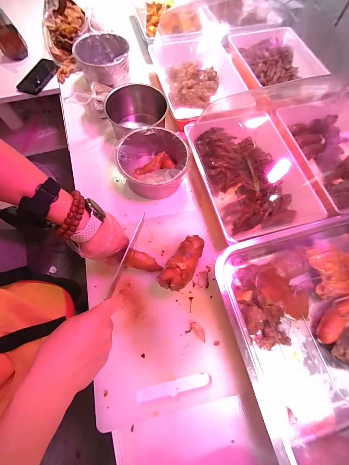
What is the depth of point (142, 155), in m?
0.49
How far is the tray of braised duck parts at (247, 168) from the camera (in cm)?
54.8
